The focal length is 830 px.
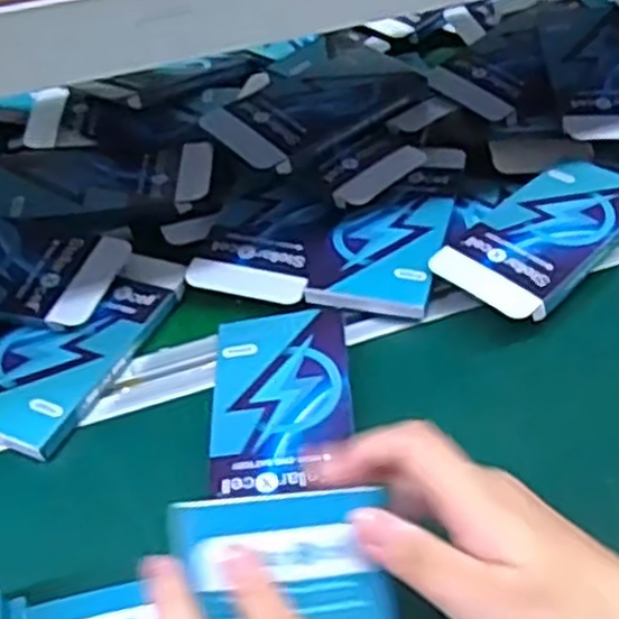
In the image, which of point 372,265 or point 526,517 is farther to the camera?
point 372,265

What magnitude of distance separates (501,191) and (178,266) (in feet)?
0.744

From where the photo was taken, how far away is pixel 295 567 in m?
0.312

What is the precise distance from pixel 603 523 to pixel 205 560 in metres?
0.215

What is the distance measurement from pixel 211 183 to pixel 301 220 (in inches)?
3.06

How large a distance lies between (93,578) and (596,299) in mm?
326

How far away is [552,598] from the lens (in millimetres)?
282

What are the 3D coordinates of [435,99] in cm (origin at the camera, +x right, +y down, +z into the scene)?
(9.4, -15.5, 62.1)

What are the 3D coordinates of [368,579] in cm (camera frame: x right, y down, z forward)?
(2.3, 10.4, 31.4)

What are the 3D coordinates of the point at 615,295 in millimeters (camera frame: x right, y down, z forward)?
(191, -9, 504)

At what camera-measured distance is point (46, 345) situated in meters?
0.519

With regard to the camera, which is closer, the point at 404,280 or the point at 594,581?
the point at 594,581

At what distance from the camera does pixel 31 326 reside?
1.732 ft

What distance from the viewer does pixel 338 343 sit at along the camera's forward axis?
19.30 inches

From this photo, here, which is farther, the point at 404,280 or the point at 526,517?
the point at 404,280

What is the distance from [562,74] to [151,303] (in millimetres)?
334

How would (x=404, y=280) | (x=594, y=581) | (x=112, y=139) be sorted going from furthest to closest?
(x=112, y=139) > (x=404, y=280) > (x=594, y=581)

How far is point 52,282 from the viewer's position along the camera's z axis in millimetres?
539

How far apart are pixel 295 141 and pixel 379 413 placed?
0.663 feet

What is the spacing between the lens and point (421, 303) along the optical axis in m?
0.507

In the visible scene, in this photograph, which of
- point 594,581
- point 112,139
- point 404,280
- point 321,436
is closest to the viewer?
point 594,581

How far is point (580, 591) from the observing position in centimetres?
28.4

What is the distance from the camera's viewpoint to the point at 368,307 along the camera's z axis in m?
0.514
